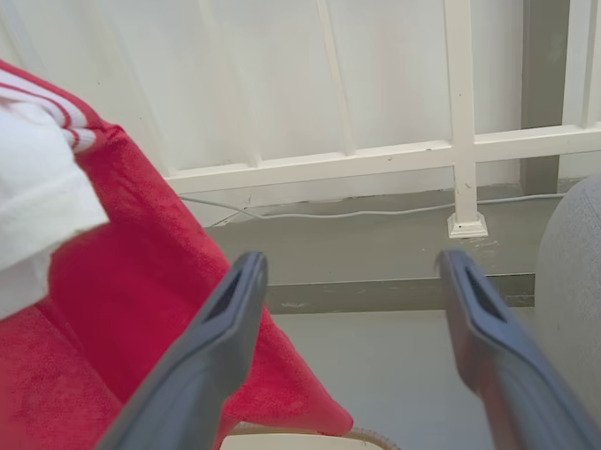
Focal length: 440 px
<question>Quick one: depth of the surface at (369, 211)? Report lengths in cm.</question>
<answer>97.0 centimeters</answer>
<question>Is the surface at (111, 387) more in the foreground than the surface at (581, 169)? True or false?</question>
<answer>true</answer>
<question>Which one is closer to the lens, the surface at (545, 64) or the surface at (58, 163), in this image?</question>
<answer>the surface at (58, 163)</answer>
